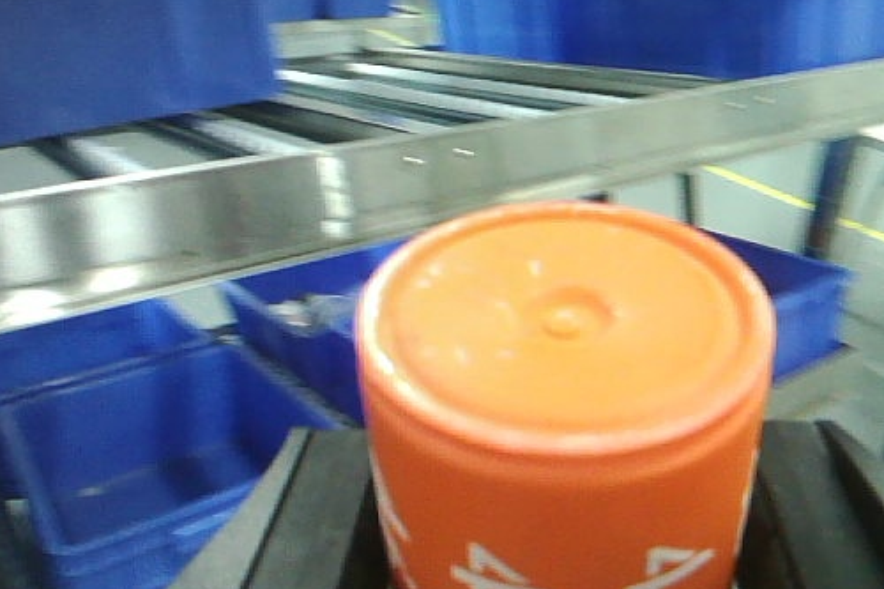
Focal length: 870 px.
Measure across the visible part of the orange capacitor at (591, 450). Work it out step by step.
Real size: about 3.9 cm
Edge pixels: (370, 450), (757, 450)
Apparent size = 757 - 370 = 387 px
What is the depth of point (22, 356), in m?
1.563
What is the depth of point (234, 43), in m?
1.102
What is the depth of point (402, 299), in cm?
9.4
